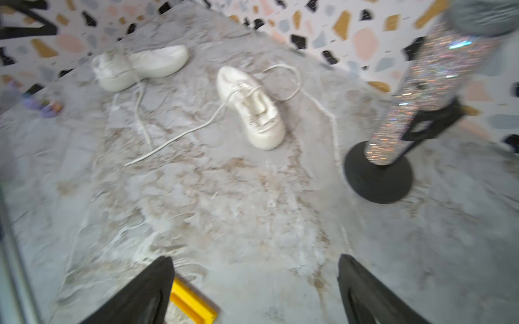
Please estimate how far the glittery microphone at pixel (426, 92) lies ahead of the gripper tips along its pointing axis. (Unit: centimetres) ~9.5 cm
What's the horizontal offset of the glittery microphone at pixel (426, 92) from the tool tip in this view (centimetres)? right by 13.9 cm
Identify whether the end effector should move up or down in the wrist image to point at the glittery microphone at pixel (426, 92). up
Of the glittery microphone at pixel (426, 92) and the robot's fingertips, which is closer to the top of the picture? the glittery microphone at pixel (426, 92)
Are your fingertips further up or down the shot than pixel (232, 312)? up
